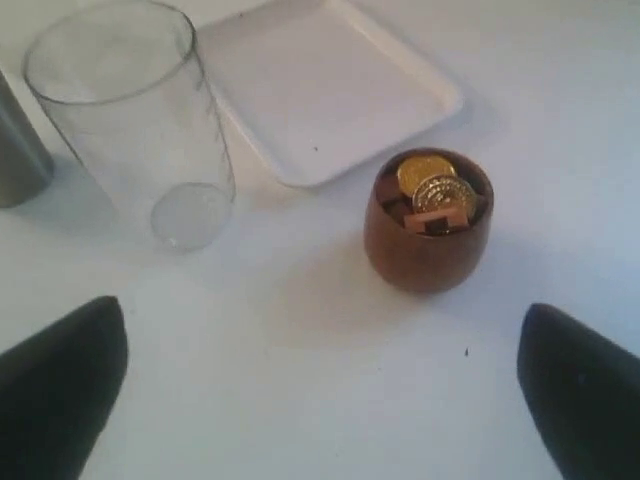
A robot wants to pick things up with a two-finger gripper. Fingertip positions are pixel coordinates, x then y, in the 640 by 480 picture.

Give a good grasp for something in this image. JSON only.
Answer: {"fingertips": [[353, 208], [505, 237]]}

